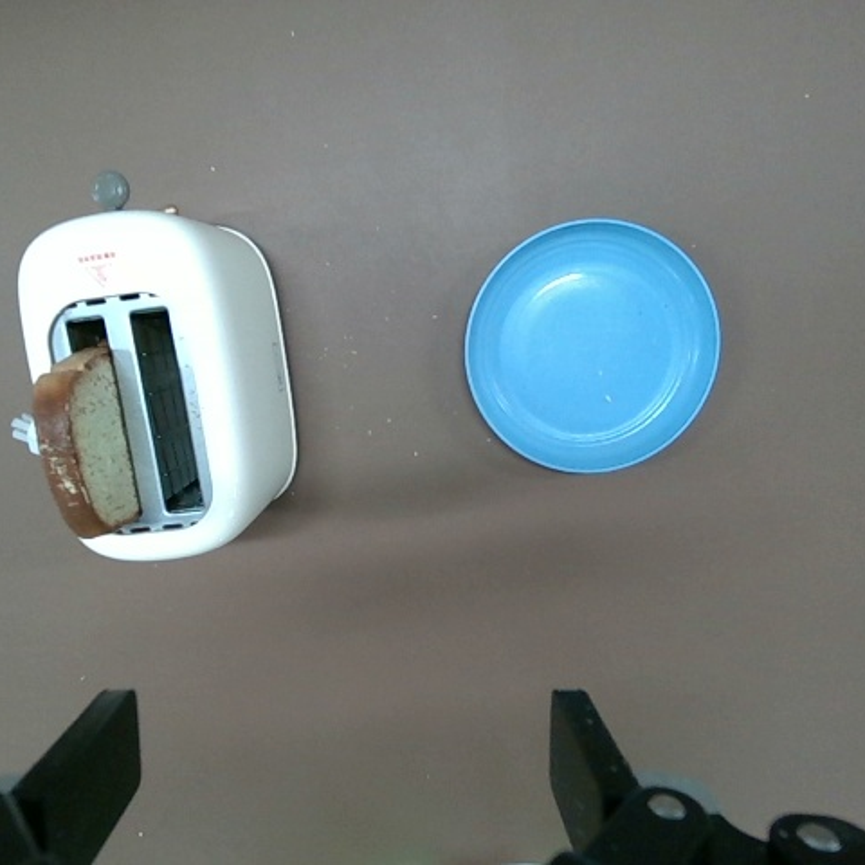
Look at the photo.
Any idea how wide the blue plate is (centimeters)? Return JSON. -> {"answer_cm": 19.9}
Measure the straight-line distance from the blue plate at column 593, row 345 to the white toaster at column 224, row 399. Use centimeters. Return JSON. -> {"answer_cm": 30.2}
